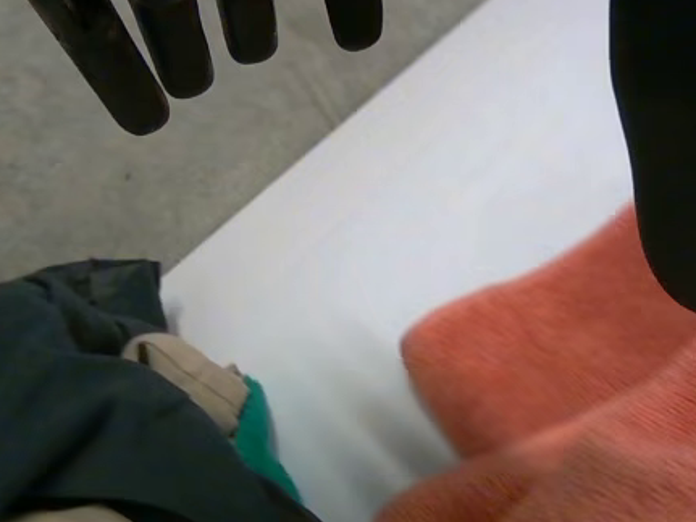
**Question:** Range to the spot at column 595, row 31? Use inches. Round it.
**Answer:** 21 in

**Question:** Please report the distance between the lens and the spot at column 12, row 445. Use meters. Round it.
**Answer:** 0.23 m

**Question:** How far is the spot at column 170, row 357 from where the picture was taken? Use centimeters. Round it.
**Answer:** 34 cm

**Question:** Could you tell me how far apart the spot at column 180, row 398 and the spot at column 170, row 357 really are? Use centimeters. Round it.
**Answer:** 10 cm

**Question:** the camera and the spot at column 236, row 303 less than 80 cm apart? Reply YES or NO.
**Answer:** YES

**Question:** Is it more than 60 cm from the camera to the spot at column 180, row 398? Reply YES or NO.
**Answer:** NO

